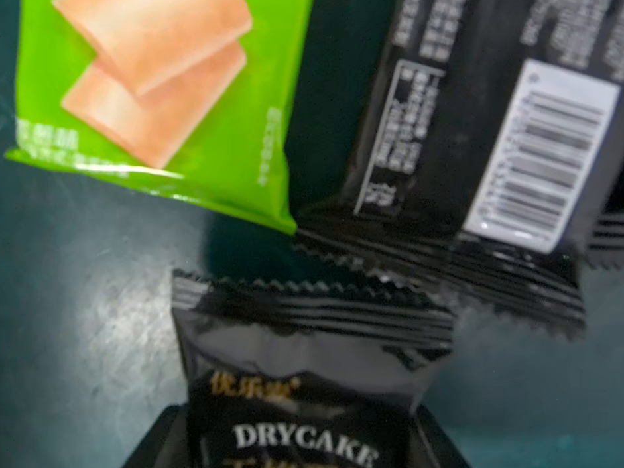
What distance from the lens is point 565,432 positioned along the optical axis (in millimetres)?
111

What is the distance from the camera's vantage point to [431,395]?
0.349 feet

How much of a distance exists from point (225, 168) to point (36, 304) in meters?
0.058

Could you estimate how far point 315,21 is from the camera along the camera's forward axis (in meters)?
0.078

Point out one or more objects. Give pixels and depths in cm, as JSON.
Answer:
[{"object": "green packet", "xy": [163, 1], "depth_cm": 6.2}, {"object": "black packet", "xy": [304, 454], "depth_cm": 8.1}]

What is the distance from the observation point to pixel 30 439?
10.7 cm

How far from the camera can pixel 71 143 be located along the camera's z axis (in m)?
0.068

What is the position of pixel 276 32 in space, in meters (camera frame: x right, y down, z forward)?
(-0.006, -0.029, 0.066)

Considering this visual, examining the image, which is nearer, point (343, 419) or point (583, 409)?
point (343, 419)

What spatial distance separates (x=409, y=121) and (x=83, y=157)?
0.053 meters

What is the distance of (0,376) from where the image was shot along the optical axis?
0.101m

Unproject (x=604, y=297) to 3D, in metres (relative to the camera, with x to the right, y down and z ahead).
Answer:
(0.060, 0.012, 0.100)

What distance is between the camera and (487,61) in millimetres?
68

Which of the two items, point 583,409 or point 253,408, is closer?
point 253,408

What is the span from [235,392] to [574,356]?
2.92 inches

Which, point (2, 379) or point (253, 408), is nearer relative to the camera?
point (253, 408)

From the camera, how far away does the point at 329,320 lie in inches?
3.06

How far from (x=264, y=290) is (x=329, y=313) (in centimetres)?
1.2
